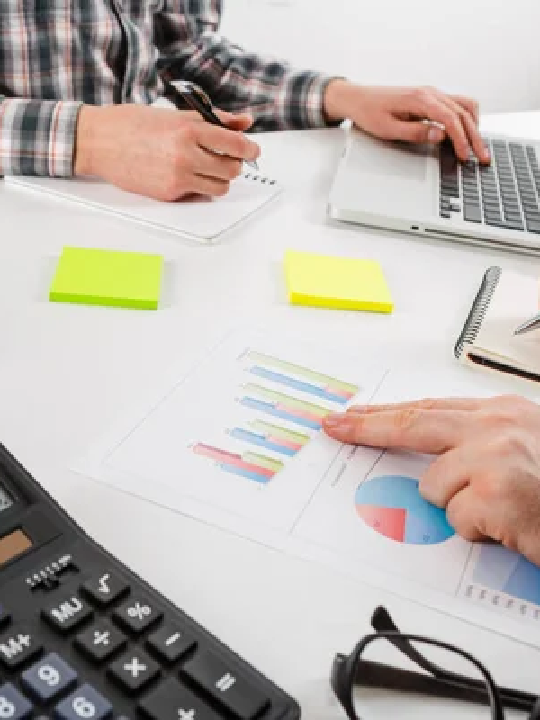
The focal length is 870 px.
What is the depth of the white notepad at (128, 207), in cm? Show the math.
Edges: (10, 187), (271, 178)
True size ≈ 28.5 cm
Size in the image = √((271 - 10)² + (187 - 178)²) = 261 px
Depth = focal length · true size / size in the image = 870 · 28.5 / 261 = 95.0 cm
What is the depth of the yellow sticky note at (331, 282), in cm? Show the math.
Edges: (284, 277), (388, 287)
True size ≈ 10.0 cm
Size in the image = √((388 - 284)² + (287 - 277)²) = 104 px
Depth = focal length · true size / size in the image = 870 · 10.0 / 104 = 83.7 cm
